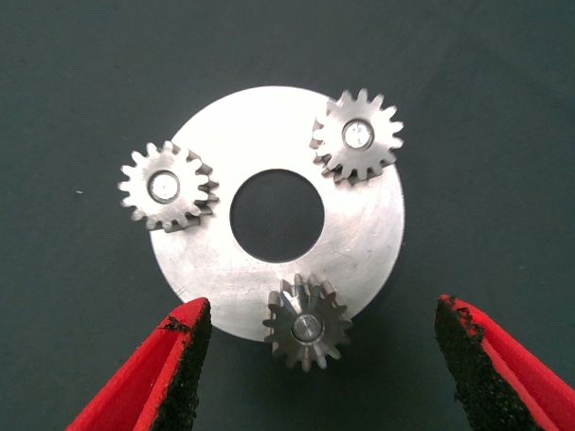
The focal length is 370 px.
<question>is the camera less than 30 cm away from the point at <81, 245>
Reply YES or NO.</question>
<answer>YES</answer>
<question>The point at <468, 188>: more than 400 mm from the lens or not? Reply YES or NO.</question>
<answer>NO</answer>
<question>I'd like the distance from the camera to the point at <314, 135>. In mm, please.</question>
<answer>About 170 mm.</answer>
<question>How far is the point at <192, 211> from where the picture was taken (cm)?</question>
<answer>The point at <192, 211> sits about 16.5 cm away.</answer>
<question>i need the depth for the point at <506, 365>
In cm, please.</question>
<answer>6.9 cm from the camera.</answer>
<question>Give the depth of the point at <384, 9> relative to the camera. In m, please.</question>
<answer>Estimated at 0.183 m.</answer>
